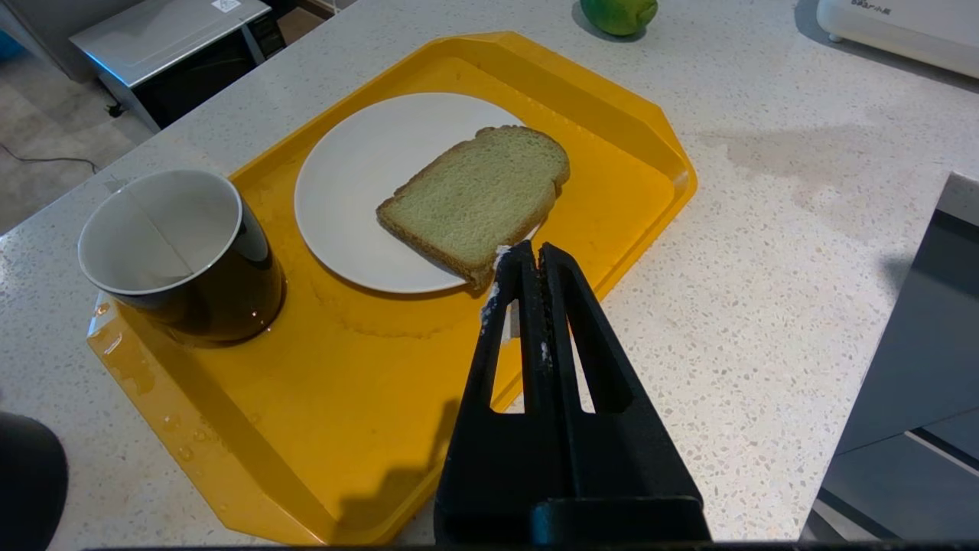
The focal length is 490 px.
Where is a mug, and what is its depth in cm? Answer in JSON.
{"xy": [174, 251], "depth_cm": 35.0}
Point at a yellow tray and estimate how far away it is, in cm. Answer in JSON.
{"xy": [300, 418], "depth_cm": 32.1}
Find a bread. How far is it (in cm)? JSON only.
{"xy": [470, 205], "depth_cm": 36.7}
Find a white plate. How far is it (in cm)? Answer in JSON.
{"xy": [375, 150], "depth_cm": 42.3}
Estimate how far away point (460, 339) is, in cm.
34.7
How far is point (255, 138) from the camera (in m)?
0.455
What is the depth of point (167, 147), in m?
0.455
